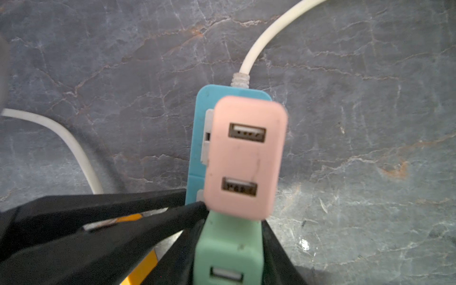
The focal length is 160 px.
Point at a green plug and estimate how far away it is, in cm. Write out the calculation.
Position in the image: (230, 248)
Edges: (195, 247), (263, 247)
Size in pixels = 263 − 195 = 68 px
Actual size ≈ 2.5 cm
Depth = focal length × actual size ÷ size in pixels = 160 × 2.5 ÷ 68 = 5.9 cm
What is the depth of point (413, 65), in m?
0.11
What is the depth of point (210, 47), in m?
0.13
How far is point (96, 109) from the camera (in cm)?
14.5
